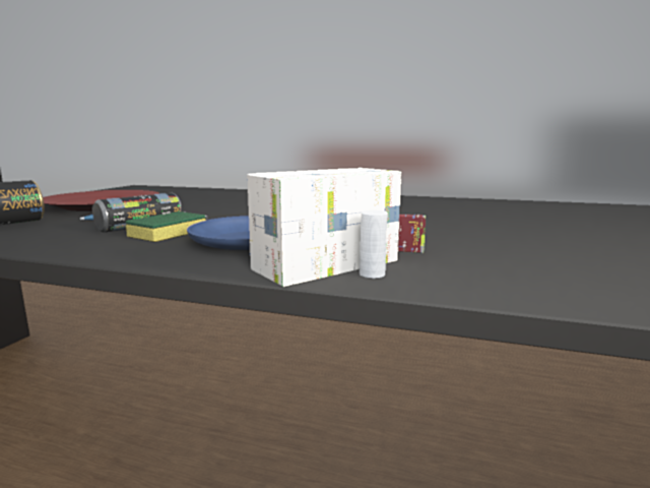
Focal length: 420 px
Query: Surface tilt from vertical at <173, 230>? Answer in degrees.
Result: about 1°
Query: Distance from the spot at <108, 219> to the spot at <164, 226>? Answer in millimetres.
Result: about 106 millimeters
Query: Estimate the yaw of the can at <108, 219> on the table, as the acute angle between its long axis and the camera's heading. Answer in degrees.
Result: about 42°
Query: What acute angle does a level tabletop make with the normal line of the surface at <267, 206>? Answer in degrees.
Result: about 0°
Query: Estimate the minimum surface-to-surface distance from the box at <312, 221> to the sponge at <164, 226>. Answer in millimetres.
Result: about 212 millimeters
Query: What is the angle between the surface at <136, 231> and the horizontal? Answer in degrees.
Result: about 89°
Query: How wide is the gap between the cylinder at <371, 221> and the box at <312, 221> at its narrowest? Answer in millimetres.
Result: about 9 millimeters
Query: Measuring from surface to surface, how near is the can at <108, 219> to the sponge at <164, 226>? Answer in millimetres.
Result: about 17 millimeters
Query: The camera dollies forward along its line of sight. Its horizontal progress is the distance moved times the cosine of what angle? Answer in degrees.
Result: about 14°
